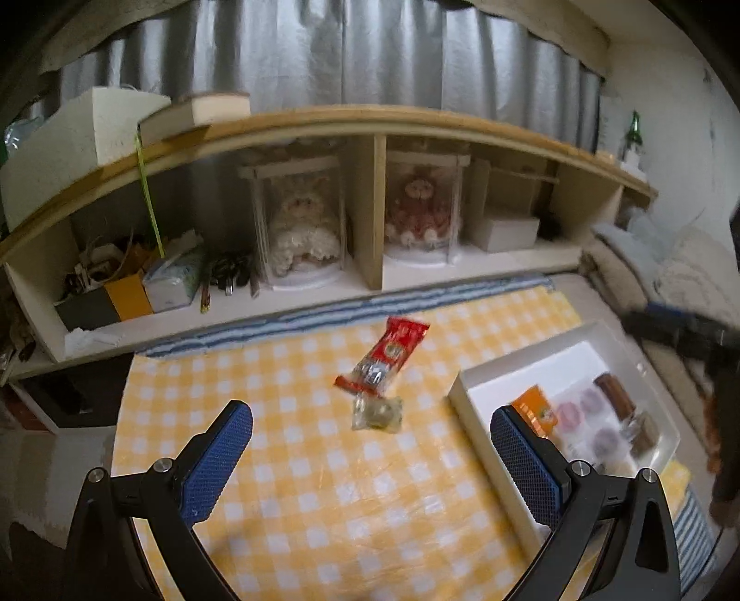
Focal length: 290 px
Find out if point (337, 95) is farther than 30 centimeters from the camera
yes

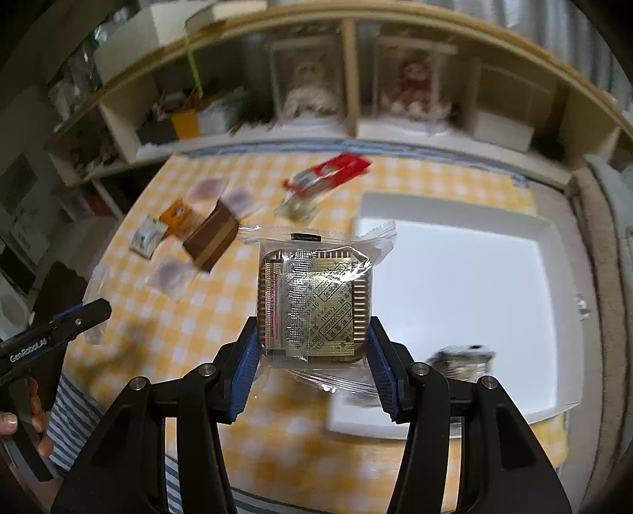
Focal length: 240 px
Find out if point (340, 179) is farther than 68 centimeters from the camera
no

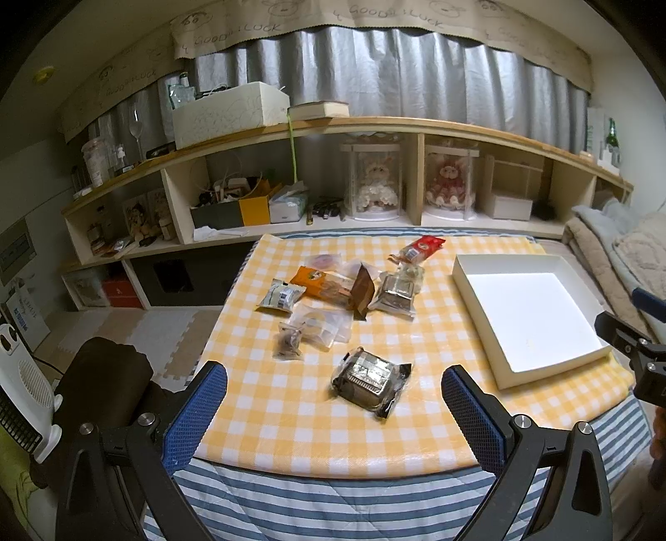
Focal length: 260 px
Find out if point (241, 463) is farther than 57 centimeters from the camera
no

